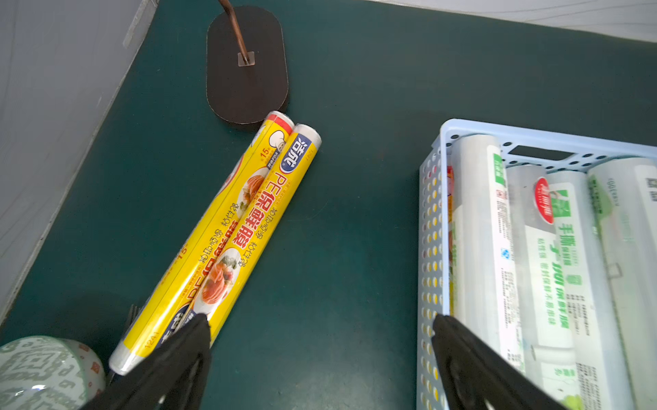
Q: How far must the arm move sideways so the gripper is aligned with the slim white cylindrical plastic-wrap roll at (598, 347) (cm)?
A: Should be 25.8 cm to the right.
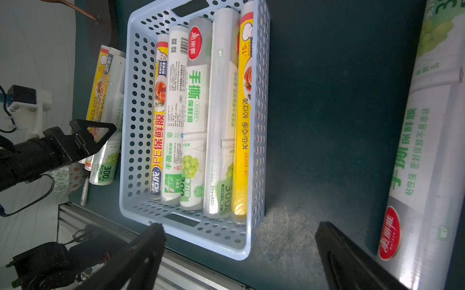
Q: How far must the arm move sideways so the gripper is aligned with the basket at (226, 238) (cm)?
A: Should be 1.2 cm to the left.
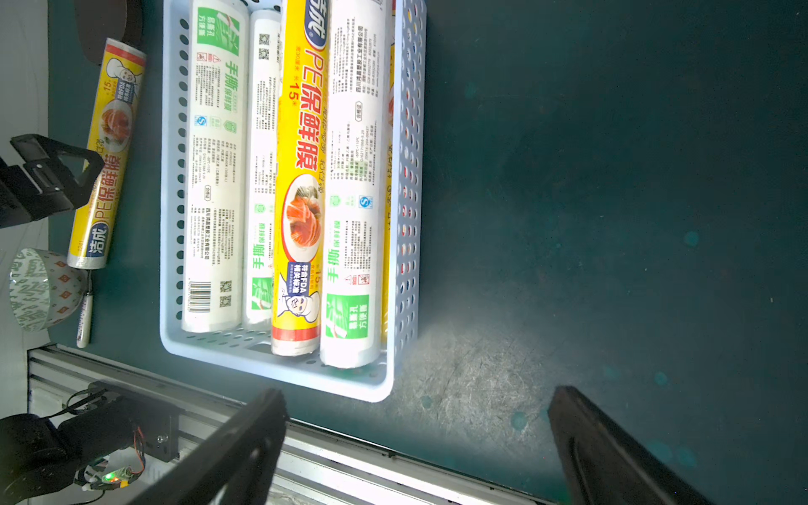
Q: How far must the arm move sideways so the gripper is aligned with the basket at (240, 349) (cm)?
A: Should be 15.9 cm to the left.
